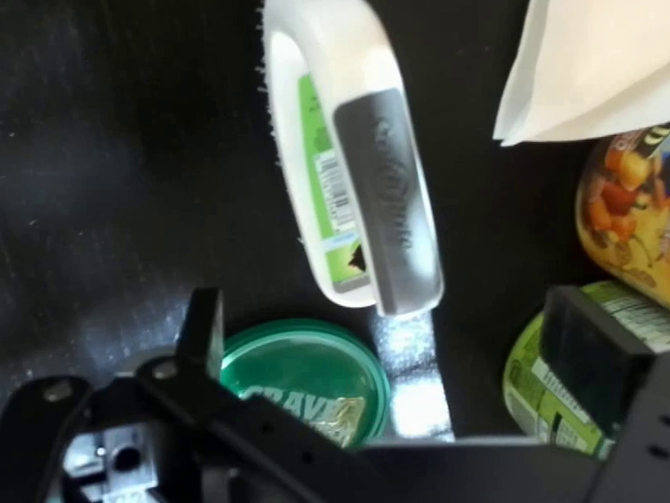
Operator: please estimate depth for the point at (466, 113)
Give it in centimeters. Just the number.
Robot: 22.5
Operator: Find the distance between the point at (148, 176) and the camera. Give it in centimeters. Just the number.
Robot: 19.7
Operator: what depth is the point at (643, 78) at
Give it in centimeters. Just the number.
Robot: 22.8
